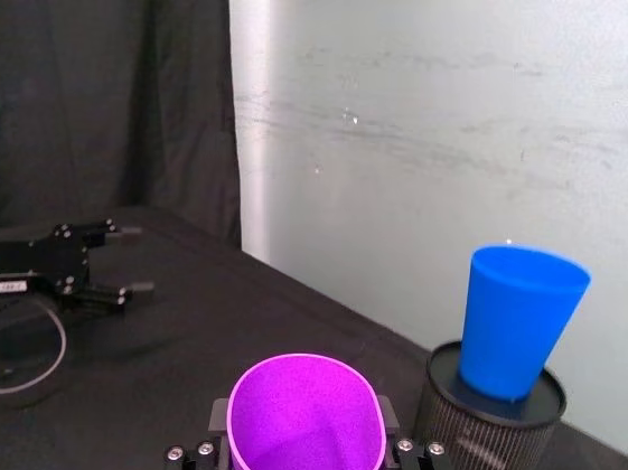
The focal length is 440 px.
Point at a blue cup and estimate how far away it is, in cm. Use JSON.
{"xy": [527, 291], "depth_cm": 23.2}
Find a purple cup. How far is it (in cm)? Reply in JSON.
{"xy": [306, 424], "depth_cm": 16.9}
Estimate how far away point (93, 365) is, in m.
0.43
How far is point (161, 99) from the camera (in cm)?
86.9
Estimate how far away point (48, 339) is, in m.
0.47
